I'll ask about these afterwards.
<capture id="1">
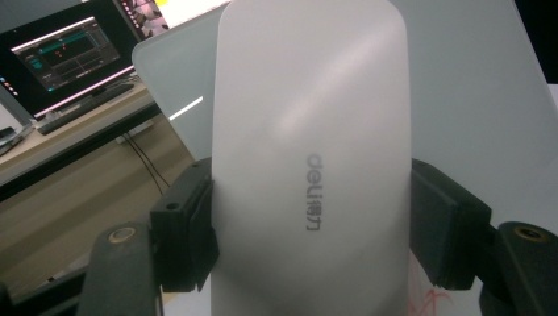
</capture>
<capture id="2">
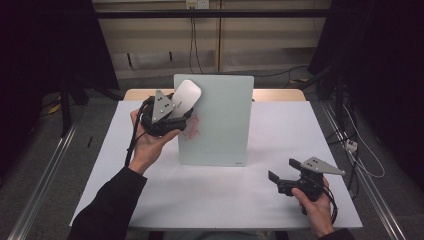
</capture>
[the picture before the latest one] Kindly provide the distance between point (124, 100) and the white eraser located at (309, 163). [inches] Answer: Around 52.7 inches.
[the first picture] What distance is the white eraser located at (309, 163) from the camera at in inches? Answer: Roughly 3.2 inches from the viewpoint.
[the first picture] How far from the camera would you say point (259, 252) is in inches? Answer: The depth is 3.3 inches.
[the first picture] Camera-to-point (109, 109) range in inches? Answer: It's 45.9 inches away.
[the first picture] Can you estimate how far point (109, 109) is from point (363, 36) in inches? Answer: About 51.5 inches apart.
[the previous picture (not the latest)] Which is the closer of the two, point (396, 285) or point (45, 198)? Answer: The closer one is point (396, 285).
